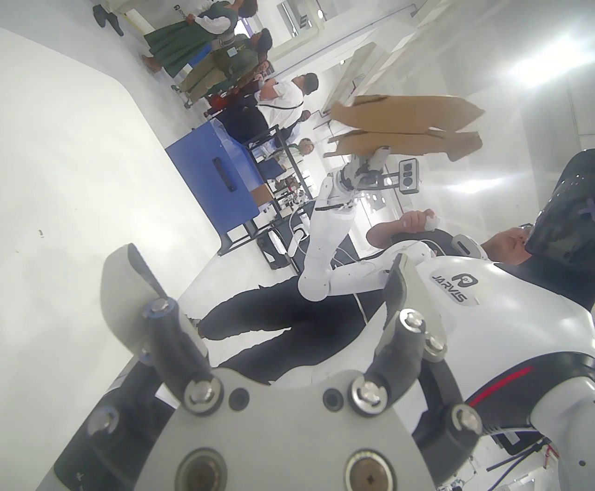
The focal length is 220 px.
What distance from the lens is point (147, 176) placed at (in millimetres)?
568

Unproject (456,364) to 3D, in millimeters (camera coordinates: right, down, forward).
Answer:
(228, 163, 289)

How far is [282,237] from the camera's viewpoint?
141.89 inches

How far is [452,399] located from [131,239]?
511mm

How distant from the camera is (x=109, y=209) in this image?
406 mm

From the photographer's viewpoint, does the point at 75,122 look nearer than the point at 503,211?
Yes

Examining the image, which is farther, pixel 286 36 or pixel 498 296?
pixel 286 36

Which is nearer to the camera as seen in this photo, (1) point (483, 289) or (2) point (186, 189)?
(1) point (483, 289)

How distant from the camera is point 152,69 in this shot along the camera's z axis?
8.720ft

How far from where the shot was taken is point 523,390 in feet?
0.821

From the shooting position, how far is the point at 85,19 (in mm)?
1705

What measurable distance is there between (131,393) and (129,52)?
142.07 inches

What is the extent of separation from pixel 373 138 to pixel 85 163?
0.509 m

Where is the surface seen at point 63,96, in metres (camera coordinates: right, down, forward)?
(-0.456, -0.302, 0.405)

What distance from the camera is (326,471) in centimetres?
4.6

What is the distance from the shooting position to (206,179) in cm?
88.0

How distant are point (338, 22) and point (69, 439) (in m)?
6.754
